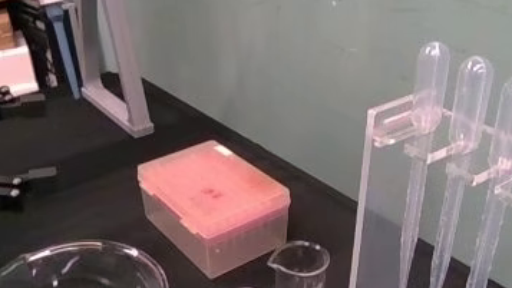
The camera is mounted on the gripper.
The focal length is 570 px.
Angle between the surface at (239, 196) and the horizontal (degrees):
3
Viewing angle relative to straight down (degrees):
63
